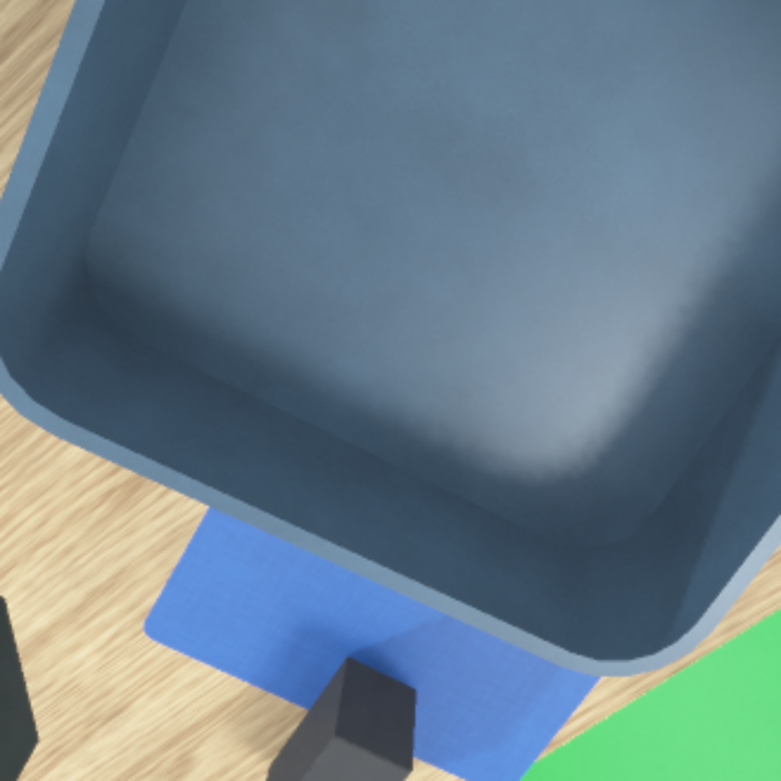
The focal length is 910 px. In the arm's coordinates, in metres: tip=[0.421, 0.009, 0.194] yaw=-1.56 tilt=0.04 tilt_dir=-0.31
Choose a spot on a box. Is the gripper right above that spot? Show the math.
Box: at (340, 763)
Going straight down, the gripper lands at: (454, 208)
Error right in the picture: about -0.049 m
Error up in the picture: about -0.224 m
Picture right, in the arm's axes = (cos(yaw), sin(yaw)) = (cos(-1.56), sin(-1.56)) = (0.011, -1.000)
Picture up, in the arm's axes = (-sin(yaw), cos(yaw)) = (1.000, 0.011)
Move = error right * picture right + error up * picture up = -0.049 * (0.011, -1.000) + (-0.224) * (1.000, 0.011) = (-0.225, 0.047) m
Goal = tip + move = (0.421, 0.009) + (-0.225, 0.047) = (0.196, 0.056) m
Distance to move = sqrt((-0.225)^2 + 0.047^2) = 0.230 m
Lined up (within 0.02 m)? 0.230 >= 0.02, so no
